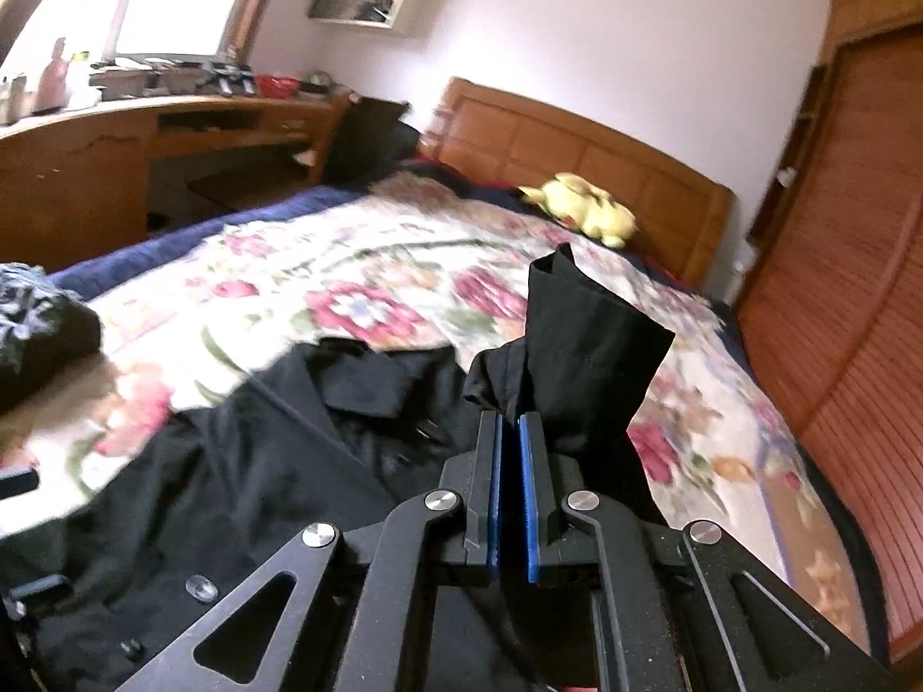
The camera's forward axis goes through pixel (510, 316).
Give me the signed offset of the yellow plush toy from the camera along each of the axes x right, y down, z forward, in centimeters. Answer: (23.6, -46.7, 144.2)
